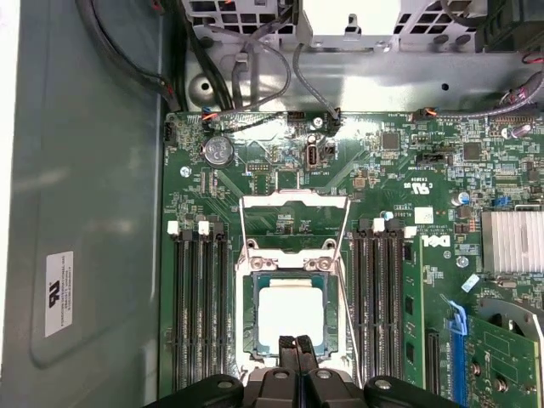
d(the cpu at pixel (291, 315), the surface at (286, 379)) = 124 mm
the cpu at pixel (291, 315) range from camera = 225 mm
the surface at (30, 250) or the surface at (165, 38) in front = The surface at (30, 250)
